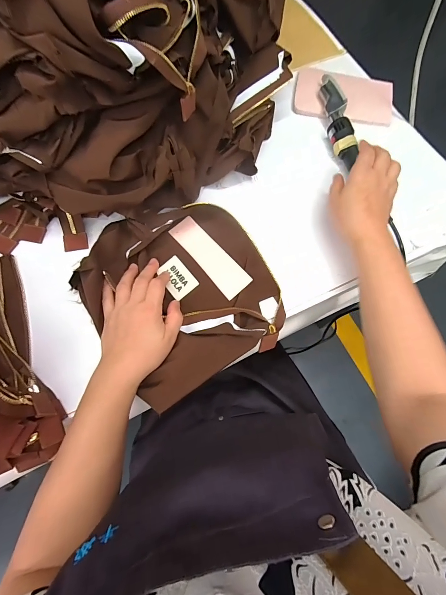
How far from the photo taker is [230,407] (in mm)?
545

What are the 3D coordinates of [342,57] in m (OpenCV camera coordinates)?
(0.238, -0.477, 0.583)

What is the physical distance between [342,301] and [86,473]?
0.444 meters

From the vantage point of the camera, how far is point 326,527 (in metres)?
0.202

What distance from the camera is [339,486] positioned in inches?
9.12

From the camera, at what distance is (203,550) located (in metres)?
0.207

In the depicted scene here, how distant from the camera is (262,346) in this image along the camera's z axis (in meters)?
0.413

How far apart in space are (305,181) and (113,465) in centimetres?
49.0

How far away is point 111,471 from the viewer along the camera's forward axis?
0.335 m

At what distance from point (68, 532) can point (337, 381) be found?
0.978m

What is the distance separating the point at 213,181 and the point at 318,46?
1.375 feet

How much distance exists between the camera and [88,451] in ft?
1.036

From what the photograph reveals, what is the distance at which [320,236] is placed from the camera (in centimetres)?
45.0

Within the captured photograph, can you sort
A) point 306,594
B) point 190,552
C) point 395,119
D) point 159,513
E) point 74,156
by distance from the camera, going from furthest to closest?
point 395,119 > point 74,156 > point 159,513 > point 190,552 > point 306,594

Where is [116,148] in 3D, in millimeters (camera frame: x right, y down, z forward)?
(-129, -180, 355)

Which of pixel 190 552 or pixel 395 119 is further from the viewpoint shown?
pixel 395 119

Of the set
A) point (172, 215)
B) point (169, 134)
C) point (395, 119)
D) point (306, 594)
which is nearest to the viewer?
point (306, 594)

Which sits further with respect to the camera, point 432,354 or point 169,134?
point 169,134

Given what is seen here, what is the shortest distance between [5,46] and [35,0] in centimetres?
5.9

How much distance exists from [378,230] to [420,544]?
1.042ft

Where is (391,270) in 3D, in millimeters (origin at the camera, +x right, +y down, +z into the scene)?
(203, -32, 353)

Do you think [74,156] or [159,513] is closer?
[159,513]

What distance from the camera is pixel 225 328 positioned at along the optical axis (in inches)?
15.07
